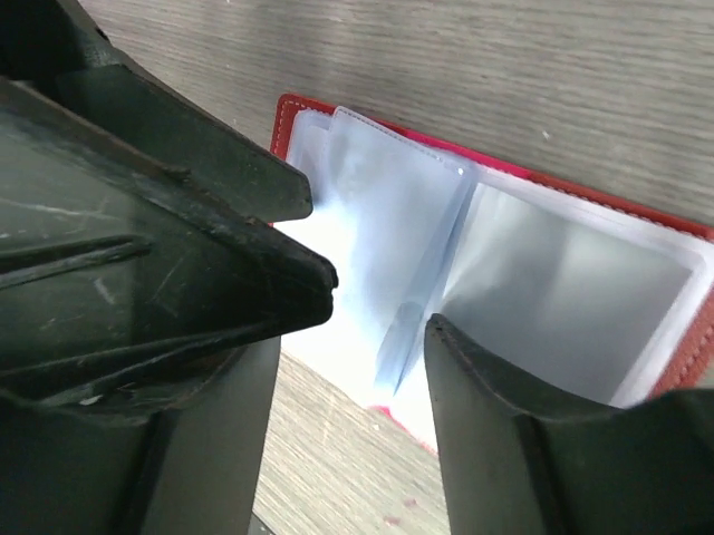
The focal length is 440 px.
**To center the gripper on the red cover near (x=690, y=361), go left or right? Use a full sentence.**
To line up with the red cover, the gripper must shift right.

